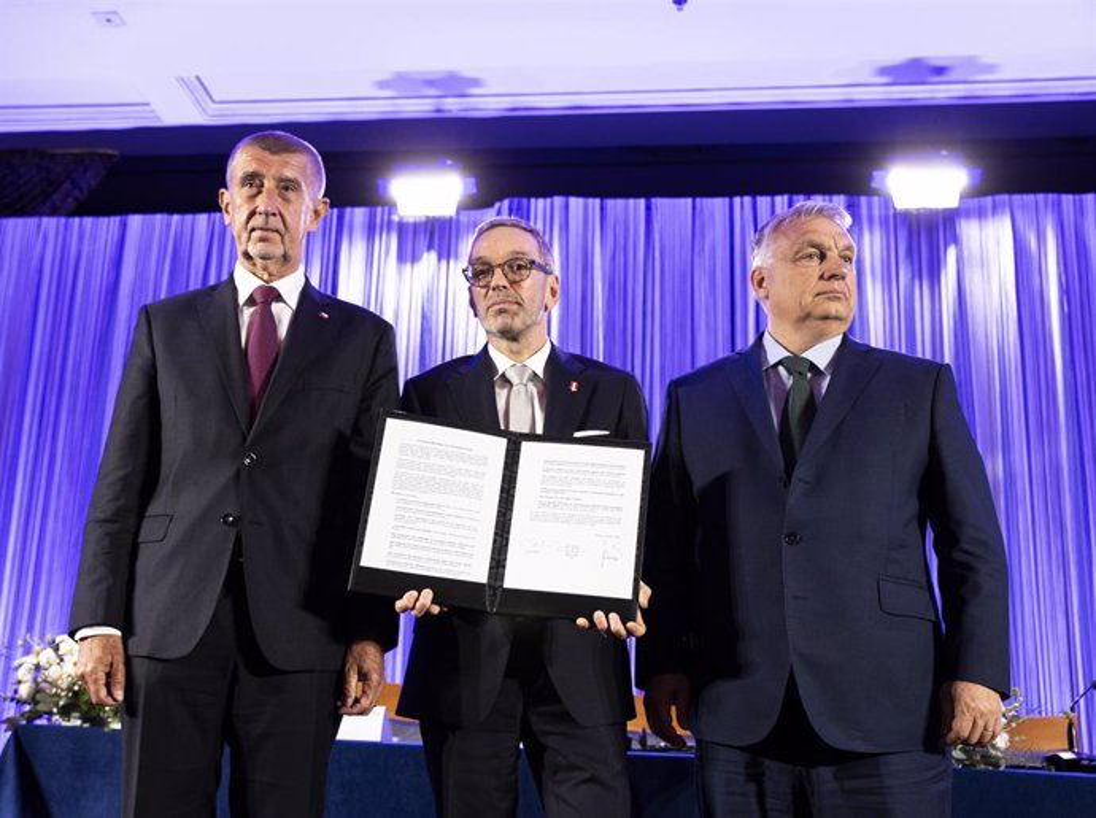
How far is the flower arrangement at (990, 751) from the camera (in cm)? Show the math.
Edges: (954, 763), (1021, 697)
Actual span: about 22.2 cm
Span in pixels = sqrt((1021 - 954)^2 + (763 - 697)^2) = 94 px
Focal length: about 1140 px
Depth = focal length * actual span / span in pixels = 1140 * 22.2 / 94 = 269.2 cm
